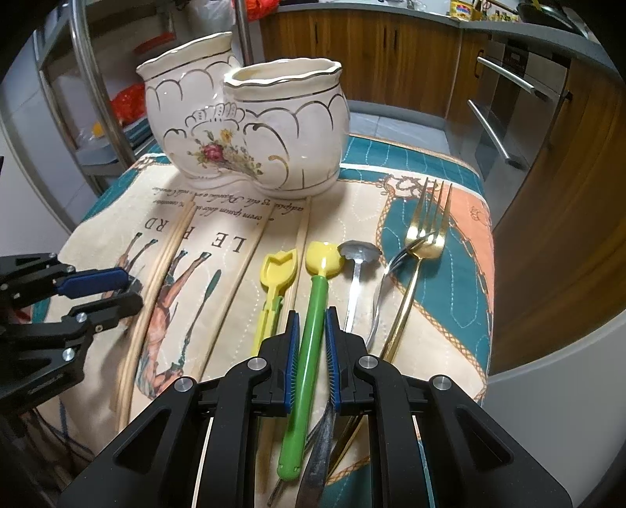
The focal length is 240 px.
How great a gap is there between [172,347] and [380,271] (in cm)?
13.8

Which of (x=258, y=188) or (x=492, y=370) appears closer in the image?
(x=258, y=188)

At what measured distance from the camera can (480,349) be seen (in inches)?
4.34

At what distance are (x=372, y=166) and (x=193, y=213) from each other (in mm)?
163

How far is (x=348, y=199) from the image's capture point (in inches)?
7.24

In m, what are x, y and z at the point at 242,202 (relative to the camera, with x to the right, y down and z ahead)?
(-0.058, -0.045, 0.187)

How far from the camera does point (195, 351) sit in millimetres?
121

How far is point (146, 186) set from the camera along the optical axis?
216 millimetres

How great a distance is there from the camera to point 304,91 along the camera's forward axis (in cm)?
11.5

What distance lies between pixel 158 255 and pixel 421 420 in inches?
7.71

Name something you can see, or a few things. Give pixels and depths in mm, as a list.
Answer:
- gold fork (424,246): 140 mm
- green-handled spoon (309,332): 121 mm
- yellow scoop (276,285): 138 mm
- cream double pot (250,129): 130 mm
- small table (450,352): 112 mm
- metal spoon (358,270): 145 mm

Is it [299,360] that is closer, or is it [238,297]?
[299,360]

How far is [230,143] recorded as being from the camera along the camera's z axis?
0.149 metres

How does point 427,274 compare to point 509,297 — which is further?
point 509,297

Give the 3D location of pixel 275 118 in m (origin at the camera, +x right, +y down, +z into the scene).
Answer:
(-0.022, -0.082, 0.124)

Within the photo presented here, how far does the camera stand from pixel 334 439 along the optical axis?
0.093m

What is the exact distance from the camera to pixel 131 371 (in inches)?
4.34

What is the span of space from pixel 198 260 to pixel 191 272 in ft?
0.034
